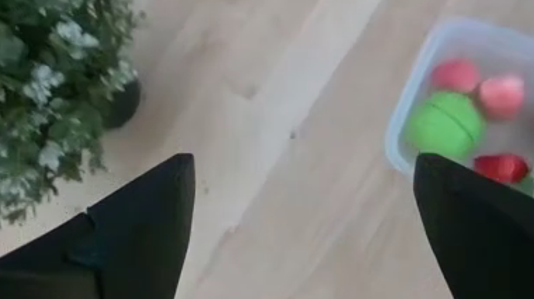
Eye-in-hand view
For the next grasp on the red strawberry seen at (503,169), shift left or shift right? Tell me briefly. Answer: The red strawberry seen at (503,169)? right.
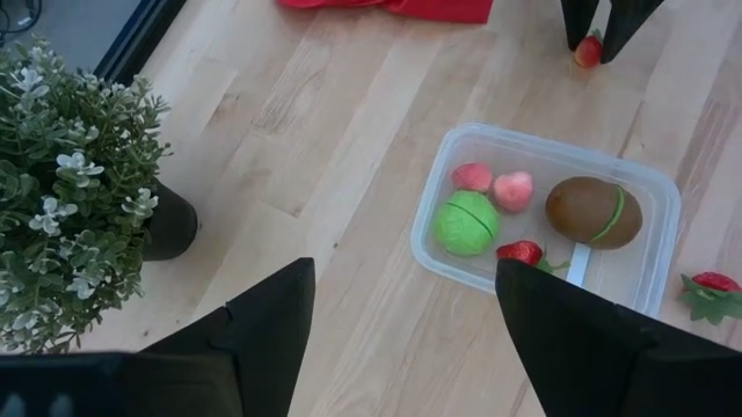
For the next grasp on the green ball seen at (464,224), shift left or shift right? Tell me briefly. Answer: The green ball seen at (464,224)? right.
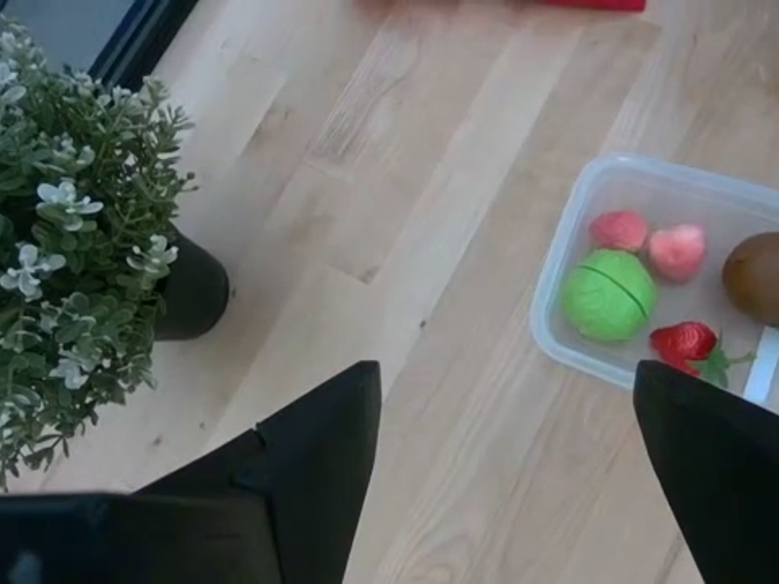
For the next grasp on the small strawberry seen at (685,343), shift left or shift right? Tell me briefly. Answer: The small strawberry seen at (685,343)? right.
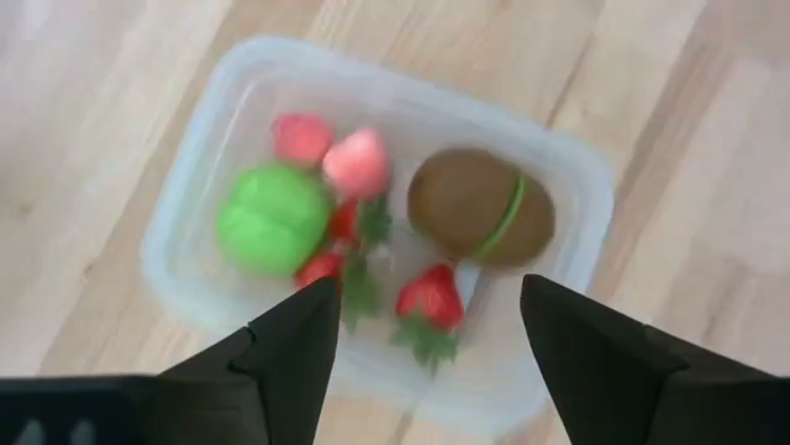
For the next grasp on the brown kiwi seen at (479,207), shift left or shift right? Tell me briefly. Answer: The brown kiwi seen at (479,207)? right.
